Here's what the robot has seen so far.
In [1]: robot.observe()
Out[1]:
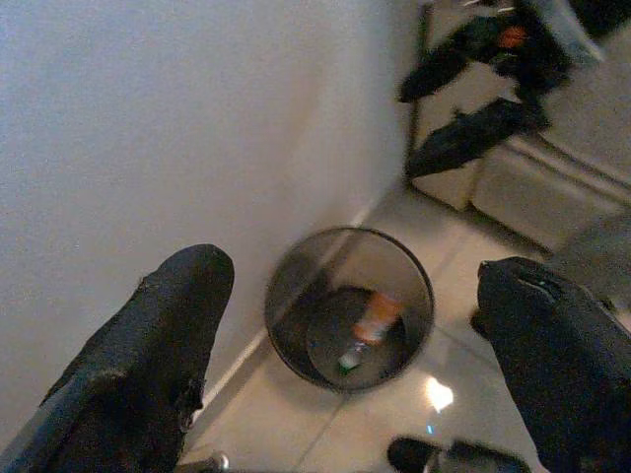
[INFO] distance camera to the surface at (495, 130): 253 millimeters
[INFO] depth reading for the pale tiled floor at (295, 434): 793 millimeters
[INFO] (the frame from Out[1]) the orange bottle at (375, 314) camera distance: 832 millimeters
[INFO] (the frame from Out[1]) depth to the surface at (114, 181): 343 millimeters
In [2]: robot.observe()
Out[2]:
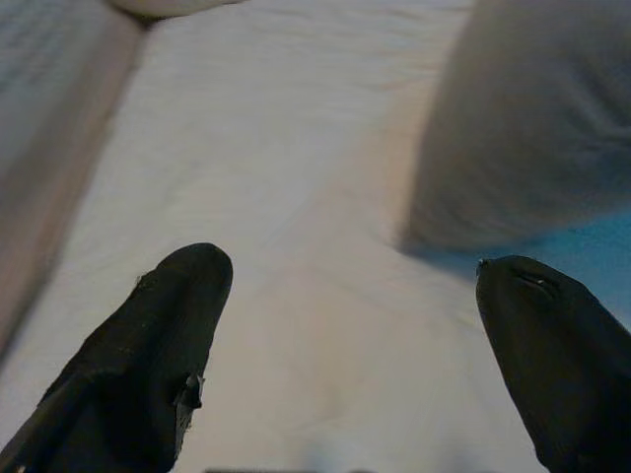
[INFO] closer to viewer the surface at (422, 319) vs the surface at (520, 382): the surface at (520, 382)
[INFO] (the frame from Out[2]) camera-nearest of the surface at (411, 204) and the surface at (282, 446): the surface at (282, 446)
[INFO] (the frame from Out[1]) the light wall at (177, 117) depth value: 359 millimeters
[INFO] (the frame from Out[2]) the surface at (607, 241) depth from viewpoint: 278 millimeters
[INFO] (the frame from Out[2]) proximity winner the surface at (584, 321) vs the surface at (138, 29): the surface at (584, 321)
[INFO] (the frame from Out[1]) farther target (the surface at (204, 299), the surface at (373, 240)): the surface at (373, 240)
